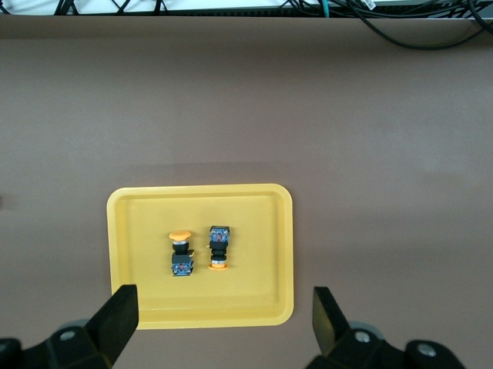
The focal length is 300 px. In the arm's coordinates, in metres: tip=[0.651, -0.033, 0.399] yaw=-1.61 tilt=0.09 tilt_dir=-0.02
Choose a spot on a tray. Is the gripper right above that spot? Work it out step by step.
Tray: at (116, 261)
Going straight down, the gripper lands at: (241, 211)
Error right in the image ≈ -0.228 m
Error up in the image ≈ -0.087 m
Image right, in the arm's axes = (cos(yaw), sin(yaw)) = (cos(-1.61), sin(-1.61)) = (-0.039, -0.999)
Image up, in the arm's axes = (-sin(yaw), cos(yaw)) = (0.999, -0.039)
Move = error right × image right + error up × image up = -0.228 × (-0.039, -0.999) + (-0.087) × (0.999, -0.039) = (-0.078, 0.231) m
New position = tip + move = (0.651, -0.033) + (-0.078, 0.231) = (0.573, 0.198) m
Distance to move = √((-0.078)² + 0.231²) = 0.244 m
Lined up (within 0.02 m)? 0.244 ≥ 0.02, so no
